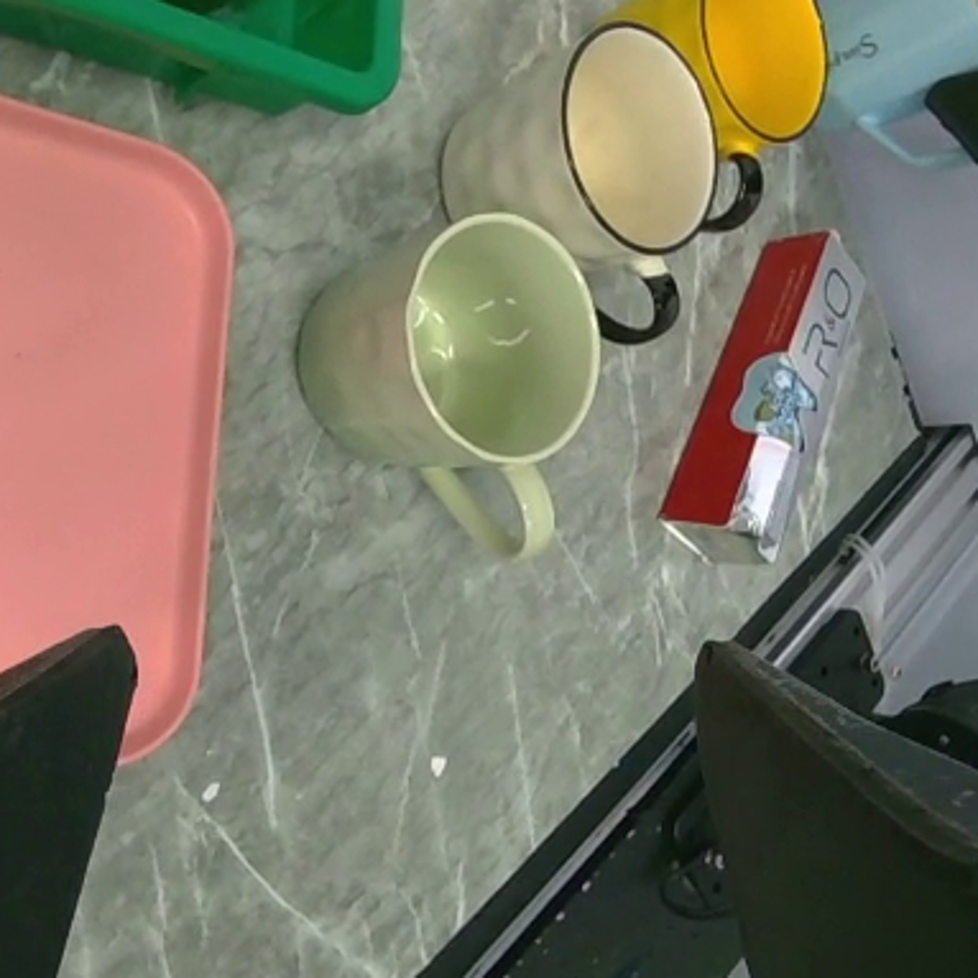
If the image is split into two equal columns numbered 0 and 1 from the right, which holds the crate located at [302, 21], column 0 or column 1? column 1
Suppose the crate located at [302, 21] gets nudged to the left in the picture; would it end up more centred? no
